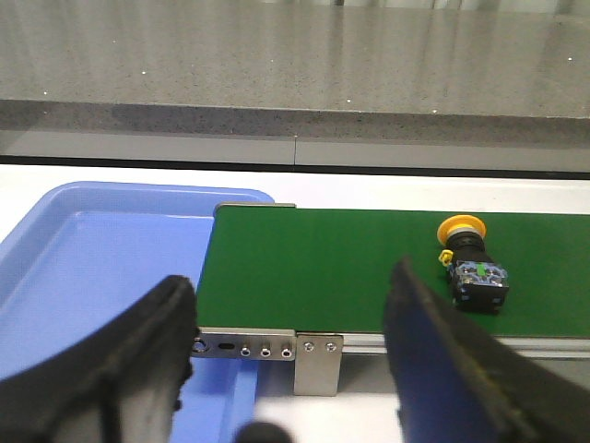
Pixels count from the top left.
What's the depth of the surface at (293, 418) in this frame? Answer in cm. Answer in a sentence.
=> The distance from the camera to the surface at (293, 418) is 34.0 cm.
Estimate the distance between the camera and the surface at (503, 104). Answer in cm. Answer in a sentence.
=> The distance from the camera to the surface at (503, 104) is 59.8 cm.
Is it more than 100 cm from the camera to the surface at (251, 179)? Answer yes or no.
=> no
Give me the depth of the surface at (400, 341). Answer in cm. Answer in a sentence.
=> The estimated depth of the surface at (400, 341) from the camera is 10.5 cm.
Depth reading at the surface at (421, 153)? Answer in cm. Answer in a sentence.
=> In this image, the depth of the surface at (421, 153) is roughly 60.7 cm.
